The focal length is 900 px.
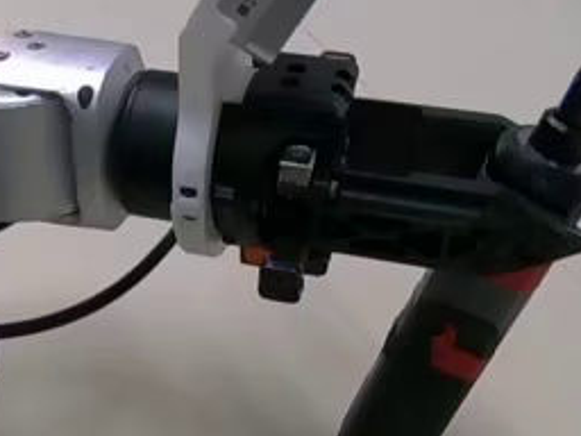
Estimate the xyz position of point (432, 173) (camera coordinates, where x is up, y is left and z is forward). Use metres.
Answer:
(0.012, -0.040, 0.264)

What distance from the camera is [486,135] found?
259mm

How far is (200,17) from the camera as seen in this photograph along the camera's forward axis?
244 mm

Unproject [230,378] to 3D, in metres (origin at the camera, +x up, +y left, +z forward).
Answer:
(-0.067, 0.025, 0.371)

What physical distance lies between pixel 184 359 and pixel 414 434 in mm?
115

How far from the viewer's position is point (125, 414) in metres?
0.346

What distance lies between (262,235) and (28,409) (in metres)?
0.138

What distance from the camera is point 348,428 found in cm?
32.1

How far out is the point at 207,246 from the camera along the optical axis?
0.897 ft

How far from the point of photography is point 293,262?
0.885ft

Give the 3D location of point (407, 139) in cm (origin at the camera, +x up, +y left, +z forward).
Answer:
(2.2, -3.3, 26.7)

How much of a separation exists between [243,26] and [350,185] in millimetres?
52

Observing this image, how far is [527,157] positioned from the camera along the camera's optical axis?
0.239 m

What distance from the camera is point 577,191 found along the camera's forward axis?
9.39 inches

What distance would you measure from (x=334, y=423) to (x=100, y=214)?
136 mm

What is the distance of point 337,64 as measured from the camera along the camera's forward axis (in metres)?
0.275
